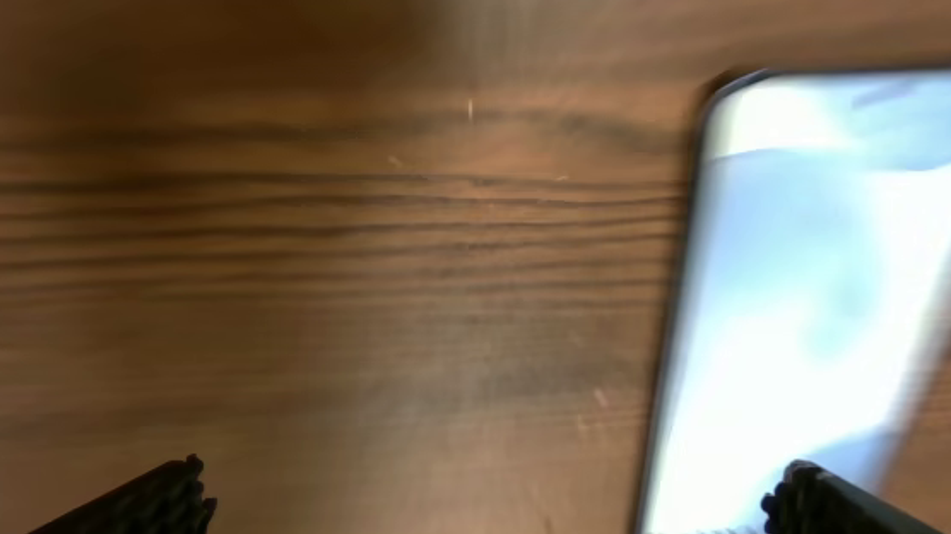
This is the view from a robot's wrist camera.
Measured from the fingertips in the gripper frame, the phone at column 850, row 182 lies 11 centimeters to the right, 3 centimeters up and 8 centimeters forward.
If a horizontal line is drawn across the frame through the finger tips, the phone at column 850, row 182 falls above it.
